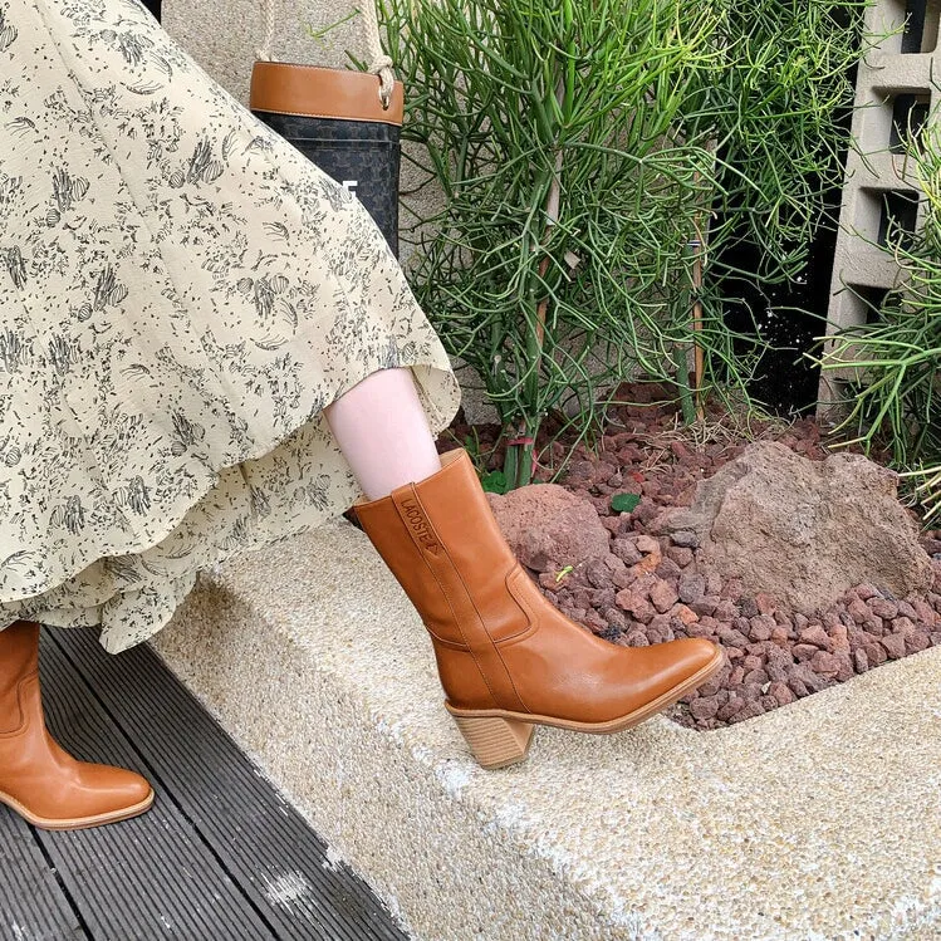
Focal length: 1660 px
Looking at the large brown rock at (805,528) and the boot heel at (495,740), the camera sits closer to the boot heel.
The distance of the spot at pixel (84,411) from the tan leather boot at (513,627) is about 0.47 metres.
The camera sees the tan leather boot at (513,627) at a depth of 1.56 metres.
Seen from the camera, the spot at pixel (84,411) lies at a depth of 1.62 metres.
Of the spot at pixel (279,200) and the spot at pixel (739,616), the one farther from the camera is the spot at pixel (739,616).
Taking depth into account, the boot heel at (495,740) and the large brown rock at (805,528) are 0.58 metres apart.
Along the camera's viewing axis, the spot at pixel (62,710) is 2.08 metres out.
